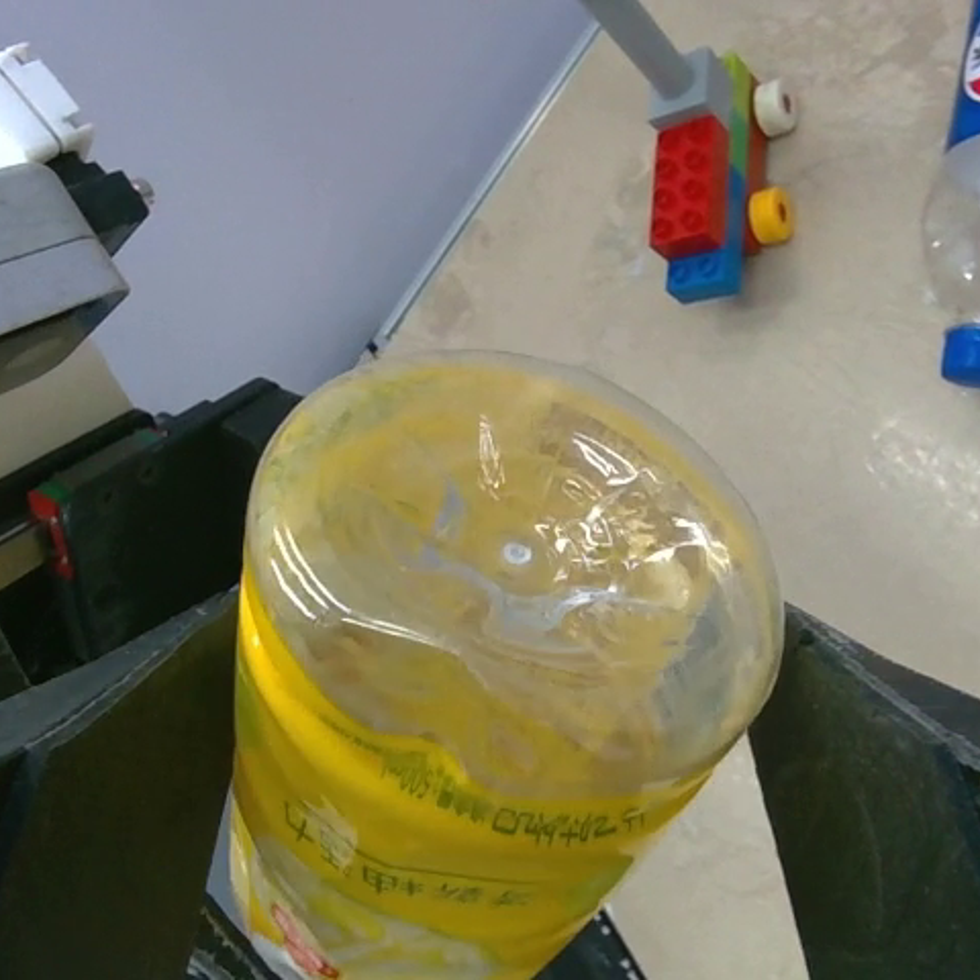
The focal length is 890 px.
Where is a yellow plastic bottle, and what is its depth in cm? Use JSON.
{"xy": [511, 623], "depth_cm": 10.1}
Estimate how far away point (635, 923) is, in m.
0.440
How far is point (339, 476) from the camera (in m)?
0.107
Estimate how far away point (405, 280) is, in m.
0.711
